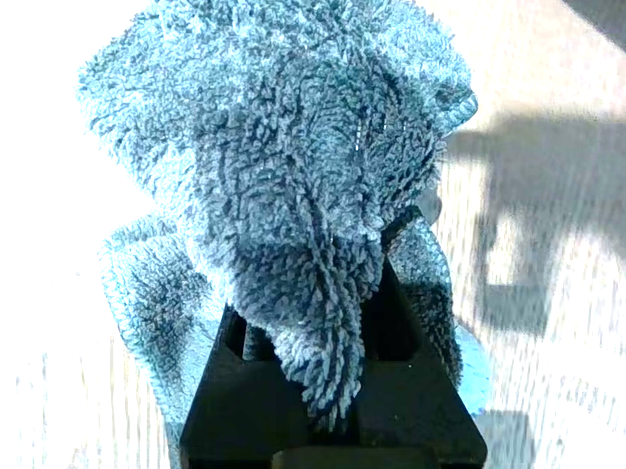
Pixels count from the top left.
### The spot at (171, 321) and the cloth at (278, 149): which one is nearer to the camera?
The cloth at (278, 149)

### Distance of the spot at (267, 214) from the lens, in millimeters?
Approximately 89 mm

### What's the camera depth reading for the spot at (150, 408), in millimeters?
Approximately 194 mm

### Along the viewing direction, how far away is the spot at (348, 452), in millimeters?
Approximately 69 mm

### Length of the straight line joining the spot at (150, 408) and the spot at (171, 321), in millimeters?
Approximately 96 mm

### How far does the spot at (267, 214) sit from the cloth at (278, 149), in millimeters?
Approximately 13 mm

